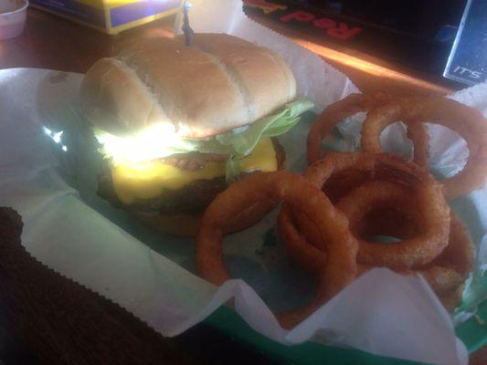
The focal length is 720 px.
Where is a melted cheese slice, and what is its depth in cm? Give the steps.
Location: (179, 178)
Endpoints: (113, 185), (274, 156)
Apparent span = √((274 − 113)² + (185 − 156)²) = 164 px
True span ≈ 8.8 cm
Depth = focal length × true span ÷ apparent span = 720 × 8.8 ÷ 164 = 38.6 cm
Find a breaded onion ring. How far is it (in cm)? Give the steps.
Location: (296, 199)
Endpoints: (206, 210), (354, 255)
Apparent span = √((354 − 206)² + (255 − 210)²) = 155 px
True span ≈ 7.3 cm
Depth = focal length × true span ÷ apparent span = 720 × 7.3 ÷ 155 = 33.9 cm
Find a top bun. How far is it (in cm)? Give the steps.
Location: (186, 85)
Endpoints: (80, 96), (292, 78)
Apparent span = √((292 − 80)² + (96 − 78)²) = 213 px
True span ≈ 11.5 cm
Depth = focal length × true span ÷ apparent span = 720 × 11.5 ÷ 213 = 38.9 cm
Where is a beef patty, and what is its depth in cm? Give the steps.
Location: (179, 196)
Endpoints: (100, 196), (283, 165)
Apparent span = √((283 − 100)² + (196 − 165)²) = 186 px
True span ≈ 10.0 cm
Depth = focal length × true span ÷ apparent span = 720 × 10.0 ÷ 186 = 38.7 cm
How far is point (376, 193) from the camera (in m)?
0.374
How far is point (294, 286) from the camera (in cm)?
36.6
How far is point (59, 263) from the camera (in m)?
0.326
